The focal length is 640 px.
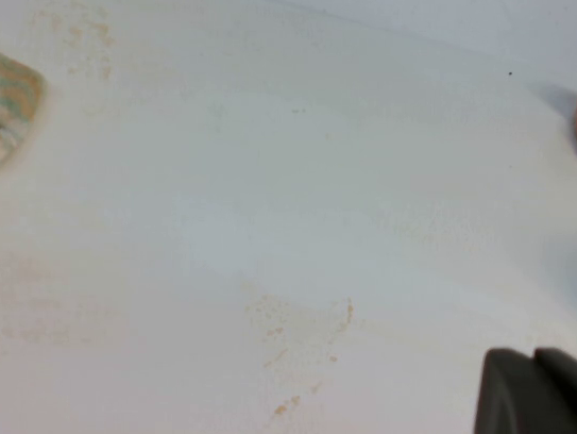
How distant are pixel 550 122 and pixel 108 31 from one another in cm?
28.3

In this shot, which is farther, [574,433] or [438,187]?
[438,187]

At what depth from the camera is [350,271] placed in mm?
282

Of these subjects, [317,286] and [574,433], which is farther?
[317,286]

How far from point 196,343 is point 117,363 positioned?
0.096 feet

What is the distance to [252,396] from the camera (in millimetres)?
226

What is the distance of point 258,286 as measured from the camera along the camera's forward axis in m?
0.26

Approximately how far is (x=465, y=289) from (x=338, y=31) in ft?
0.71

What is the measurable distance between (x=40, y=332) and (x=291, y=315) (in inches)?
3.69

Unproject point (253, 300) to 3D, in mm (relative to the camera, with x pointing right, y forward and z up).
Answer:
(-14, 256, -33)

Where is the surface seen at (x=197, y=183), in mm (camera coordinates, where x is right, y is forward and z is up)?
(-42, 294, 15)

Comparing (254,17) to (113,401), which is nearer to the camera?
(113,401)

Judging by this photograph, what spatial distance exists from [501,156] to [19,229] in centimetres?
26.8

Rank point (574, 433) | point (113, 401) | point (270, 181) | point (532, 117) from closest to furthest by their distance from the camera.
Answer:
point (574, 433), point (113, 401), point (270, 181), point (532, 117)

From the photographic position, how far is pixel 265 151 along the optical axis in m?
0.33

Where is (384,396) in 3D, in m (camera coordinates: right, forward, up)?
(0.036, 0.242, -0.067)

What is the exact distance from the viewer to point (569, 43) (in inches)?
18.53

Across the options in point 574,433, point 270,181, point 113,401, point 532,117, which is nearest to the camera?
point 574,433

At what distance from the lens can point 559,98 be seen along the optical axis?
0.46 m

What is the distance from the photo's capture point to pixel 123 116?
313 millimetres

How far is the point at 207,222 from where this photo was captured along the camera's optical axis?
0.28 metres

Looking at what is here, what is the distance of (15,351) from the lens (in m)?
0.21

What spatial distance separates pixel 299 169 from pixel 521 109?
7.43 inches
